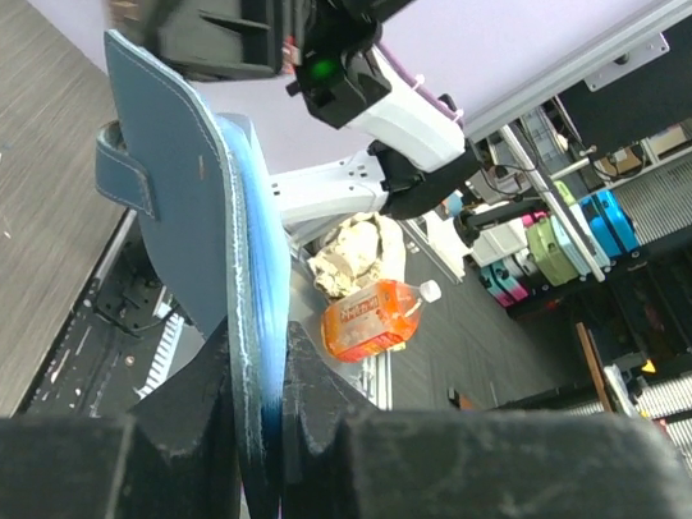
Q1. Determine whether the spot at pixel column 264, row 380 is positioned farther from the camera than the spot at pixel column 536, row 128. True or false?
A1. false

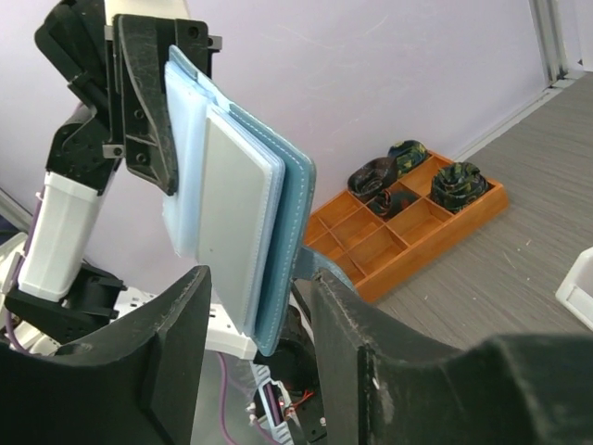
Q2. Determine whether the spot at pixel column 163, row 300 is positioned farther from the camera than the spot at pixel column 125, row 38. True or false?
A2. false

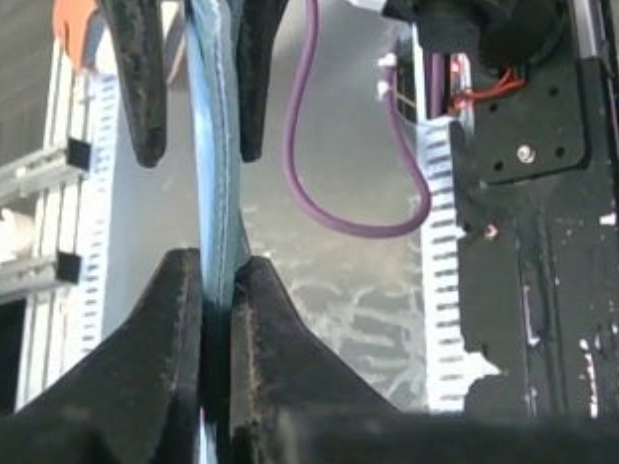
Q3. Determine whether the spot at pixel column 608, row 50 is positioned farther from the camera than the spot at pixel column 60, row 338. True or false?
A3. false

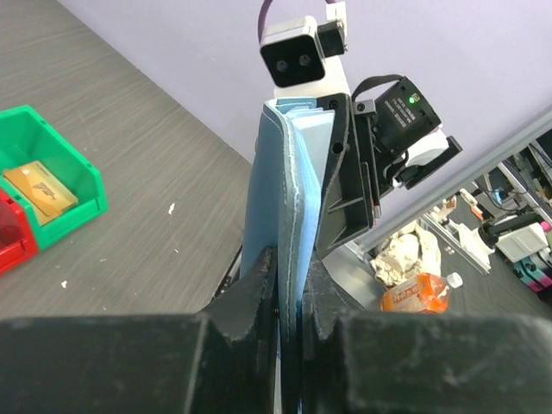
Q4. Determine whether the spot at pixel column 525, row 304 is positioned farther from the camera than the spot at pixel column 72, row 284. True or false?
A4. true

